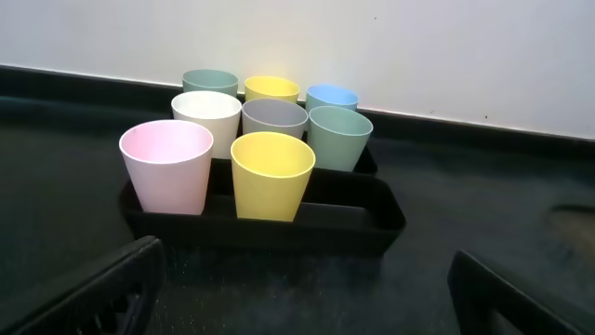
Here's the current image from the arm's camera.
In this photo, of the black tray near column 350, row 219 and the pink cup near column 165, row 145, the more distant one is the black tray.
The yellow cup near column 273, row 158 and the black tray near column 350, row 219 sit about 11.3 cm from each other.
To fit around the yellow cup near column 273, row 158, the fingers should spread 6.4 cm.
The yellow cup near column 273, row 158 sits 30.2 cm from the camera.
